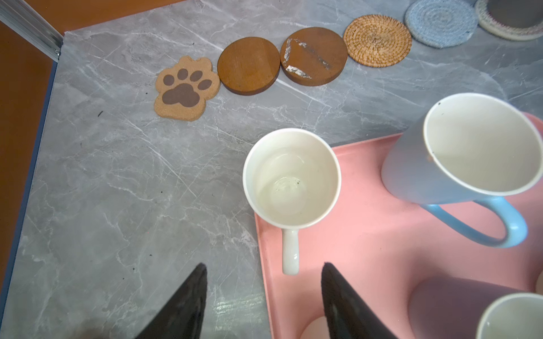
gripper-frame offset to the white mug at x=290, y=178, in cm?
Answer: 3.7cm right; 3.9cm down; 15.6cm forward
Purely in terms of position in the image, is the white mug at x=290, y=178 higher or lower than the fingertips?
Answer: Higher
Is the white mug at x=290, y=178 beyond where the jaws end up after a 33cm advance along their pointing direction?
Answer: No
